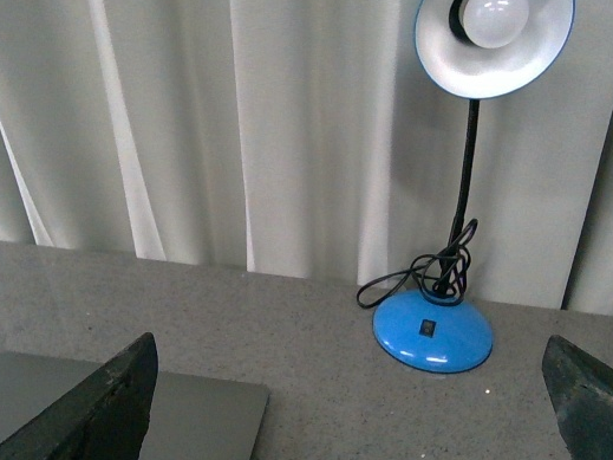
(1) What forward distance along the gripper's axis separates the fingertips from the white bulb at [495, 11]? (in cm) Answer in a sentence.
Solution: The approach depth from the fingertips to the white bulb at [495, 11] is about 32.0 centimetres.
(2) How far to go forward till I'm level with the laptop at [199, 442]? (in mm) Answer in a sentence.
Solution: The laptop at [199, 442] lies ahead of the gripper tips, along the gripper axis, by 196 millimetres.
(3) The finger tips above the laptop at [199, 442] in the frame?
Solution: Yes.
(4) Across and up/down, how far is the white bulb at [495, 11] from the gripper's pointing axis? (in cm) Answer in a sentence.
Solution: Aligning the claw with the white bulb at [495, 11] in the gripper's frame takes 13.8 centimetres right and 4.3 centimetres up.
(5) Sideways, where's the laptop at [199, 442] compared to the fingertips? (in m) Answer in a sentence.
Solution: Relative to the jaws, the side-to-side position of the laptop at [199, 442] is 0.101 metres left.
